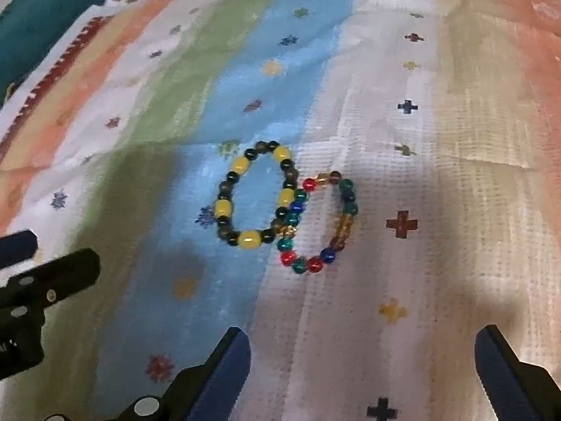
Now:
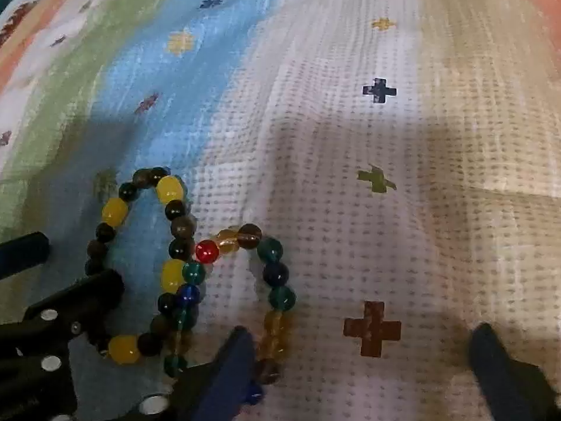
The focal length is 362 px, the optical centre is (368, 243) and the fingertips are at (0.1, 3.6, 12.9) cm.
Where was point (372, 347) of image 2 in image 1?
[401, 234]
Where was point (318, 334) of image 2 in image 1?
[372, 227]
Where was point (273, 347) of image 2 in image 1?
[345, 233]
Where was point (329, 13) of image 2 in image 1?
[376, 56]
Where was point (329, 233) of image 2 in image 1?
[379, 176]
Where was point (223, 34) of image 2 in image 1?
[303, 66]
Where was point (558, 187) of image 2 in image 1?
[514, 160]
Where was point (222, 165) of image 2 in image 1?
[315, 142]
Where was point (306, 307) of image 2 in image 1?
[364, 215]
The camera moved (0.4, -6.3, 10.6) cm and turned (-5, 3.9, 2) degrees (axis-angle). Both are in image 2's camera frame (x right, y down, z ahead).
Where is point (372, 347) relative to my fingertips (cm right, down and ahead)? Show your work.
Same point in image 1: (401, 234)
Lens distortion: small
Without the rotation = (401, 234) rotated by (5, -3.9, -2) degrees = (375, 202)
Parallax in y = 202 - 347 = -145 px
Pixels from centre = 202 - 243 = -41 px
Depth = (focal length · move down - pixels from centre · move ahead) / parallax = (362 · (-6.3) - (-41) · 10.6) / (-145) = (-2280.6 - (-434.6)) / (-145) = -1846 / (-145) = 12.7 cm
Right of the camera = (x - centre x) · depth / focal length = (372 - 368) · 12.7 / 362 = 0.1 cm
Down from the camera = (y - centre y) · depth / focal length = (347 - 243) · 12.7 / 362 = 3.6 cm
From the fingertips = (right, down, depth) - fingertips = (0.1, 3.6, 12.7) - (0.1, 3.6, 12.9) = (0.0, 0.0, -0.2) cm
Is that point where the fingertips would close? yes
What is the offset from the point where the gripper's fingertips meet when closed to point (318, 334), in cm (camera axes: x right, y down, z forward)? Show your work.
Same point in image 1: (372, 227)
Lens distortion: small
Without the rotation = (372, 227) rotated by (5, -3.9, -2) degrees = (346, 195)
Parallax in y = 195 - 334 = -139 px
Pixels from centre = 195 - 243 = -48 px
Depth = (focal length · move down - pixels from centre · move ahead) / parallax = (362 · (-6.3) - (-48) · 10.6) / (-139) = (-2280.6 - (-508.8)) / (-139) = -1771.8 / (-139) = 12.7 cm
Right of the camera = (x - centre x) · depth / focal length = (318 - 368) · 12.7 / 362 = -1.8 cm
Down from the camera = (y - centre y) · depth / focal length = (334 - 243) · 12.7 / 362 = 3.2 cm
From the fingertips = (right, down, depth) - fingertips = (-1.8, 3.2, 12.7) - (0.1, 3.6, 12.9) = (-1.9, -0.4, -0.2) cm
Is that point where the fingertips would close? yes
